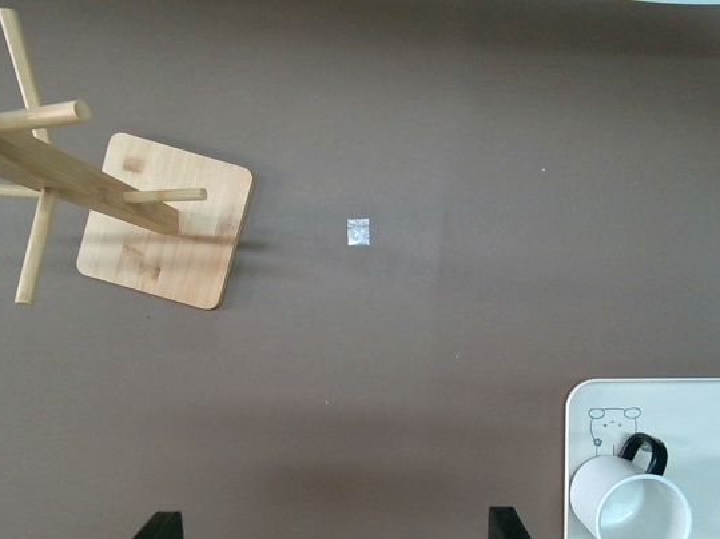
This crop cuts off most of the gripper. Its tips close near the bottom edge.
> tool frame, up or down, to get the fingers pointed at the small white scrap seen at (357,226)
up
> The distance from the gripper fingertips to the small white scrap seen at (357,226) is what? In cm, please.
44.2 cm
